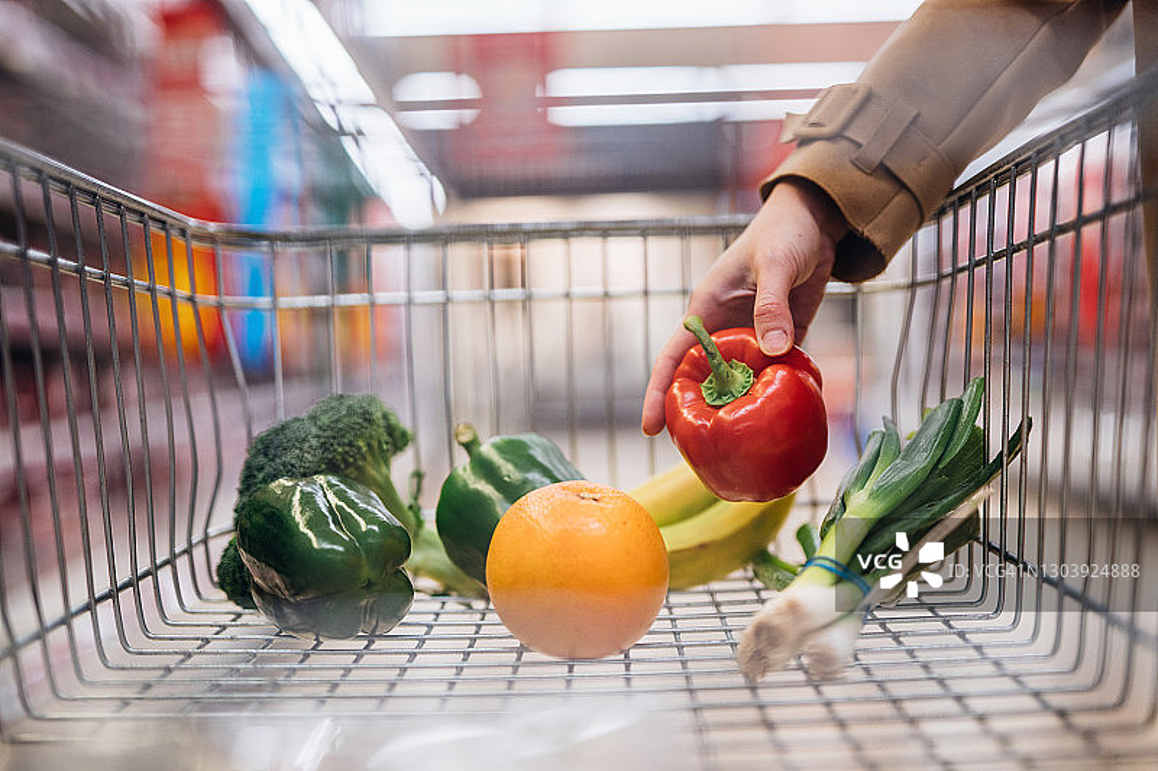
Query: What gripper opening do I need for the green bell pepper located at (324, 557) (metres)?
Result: 0.088 m
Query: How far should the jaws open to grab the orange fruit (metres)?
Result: 0.091 m
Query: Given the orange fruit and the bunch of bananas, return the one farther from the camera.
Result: the bunch of bananas
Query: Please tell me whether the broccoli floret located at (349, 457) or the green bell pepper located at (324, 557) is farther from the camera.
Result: the broccoli floret
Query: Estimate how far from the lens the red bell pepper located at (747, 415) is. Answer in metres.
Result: 0.594 m
